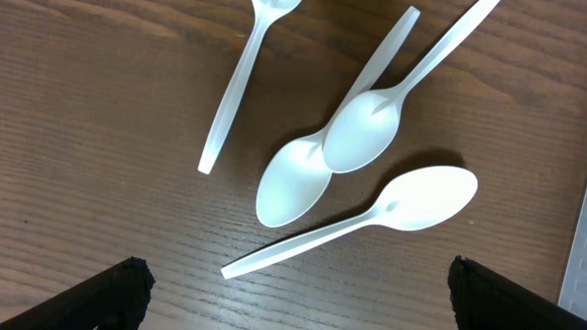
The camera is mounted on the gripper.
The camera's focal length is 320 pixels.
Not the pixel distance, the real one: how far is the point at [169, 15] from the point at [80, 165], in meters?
0.113 m.
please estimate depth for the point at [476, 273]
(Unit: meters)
0.082 m.
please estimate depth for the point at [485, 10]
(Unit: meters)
0.205 m.
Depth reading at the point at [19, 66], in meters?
0.205 m.
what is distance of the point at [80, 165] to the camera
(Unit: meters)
0.206 m.
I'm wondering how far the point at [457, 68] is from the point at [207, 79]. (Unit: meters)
0.162 m.
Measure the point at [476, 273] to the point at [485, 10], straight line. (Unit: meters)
0.195 m.
